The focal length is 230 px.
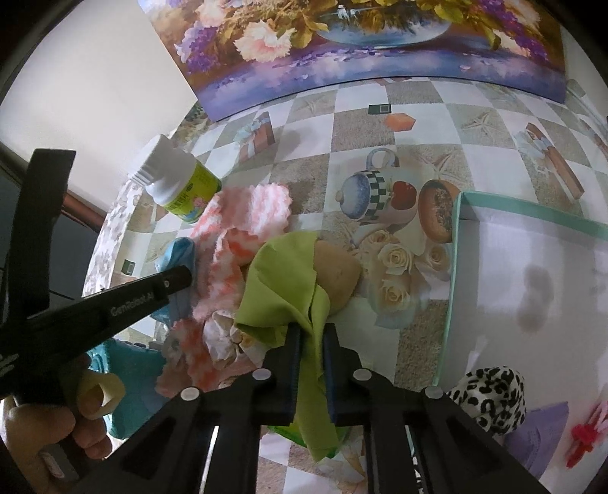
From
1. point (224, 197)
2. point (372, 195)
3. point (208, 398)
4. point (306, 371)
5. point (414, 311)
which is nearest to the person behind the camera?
point (208, 398)

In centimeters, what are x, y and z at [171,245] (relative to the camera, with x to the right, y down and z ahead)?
(-11.3, -1.8, 16.8)

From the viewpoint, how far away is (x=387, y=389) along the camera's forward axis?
68 mm

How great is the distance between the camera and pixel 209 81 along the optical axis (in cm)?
25.9

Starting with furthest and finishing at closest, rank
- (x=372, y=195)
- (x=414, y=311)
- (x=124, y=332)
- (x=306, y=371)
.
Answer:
(x=124, y=332) > (x=372, y=195) > (x=414, y=311) > (x=306, y=371)

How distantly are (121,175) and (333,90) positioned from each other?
2.849 ft

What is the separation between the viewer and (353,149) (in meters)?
0.191

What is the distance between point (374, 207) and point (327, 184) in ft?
0.157

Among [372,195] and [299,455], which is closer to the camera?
[299,455]

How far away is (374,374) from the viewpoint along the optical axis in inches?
2.98

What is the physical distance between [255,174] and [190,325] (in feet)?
0.540

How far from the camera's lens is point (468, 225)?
0.130 m

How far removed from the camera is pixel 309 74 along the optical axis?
0.238 meters

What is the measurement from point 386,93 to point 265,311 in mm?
265

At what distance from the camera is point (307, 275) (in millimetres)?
129

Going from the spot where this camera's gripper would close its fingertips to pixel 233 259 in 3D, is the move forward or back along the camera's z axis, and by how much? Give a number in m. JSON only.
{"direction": "forward", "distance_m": 0.032}

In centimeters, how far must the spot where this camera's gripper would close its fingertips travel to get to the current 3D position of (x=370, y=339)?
4.0

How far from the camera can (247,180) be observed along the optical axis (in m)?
0.233

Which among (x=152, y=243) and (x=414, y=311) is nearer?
(x=414, y=311)

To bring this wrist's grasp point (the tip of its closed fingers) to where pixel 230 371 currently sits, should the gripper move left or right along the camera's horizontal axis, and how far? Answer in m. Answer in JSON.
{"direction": "left", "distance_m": 0.053}

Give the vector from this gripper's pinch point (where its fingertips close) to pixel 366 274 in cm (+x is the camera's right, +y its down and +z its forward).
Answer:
(3.8, -3.2, 2.4)

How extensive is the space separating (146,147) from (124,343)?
6.75 inches

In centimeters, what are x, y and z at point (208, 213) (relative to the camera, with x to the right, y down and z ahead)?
(-9.0, -4.9, 19.5)

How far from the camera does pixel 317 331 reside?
0.368 ft

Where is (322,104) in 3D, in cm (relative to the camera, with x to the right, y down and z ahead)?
(1.7, -19.8, 23.4)

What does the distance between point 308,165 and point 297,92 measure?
0.557ft

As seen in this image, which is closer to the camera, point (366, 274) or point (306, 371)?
point (306, 371)
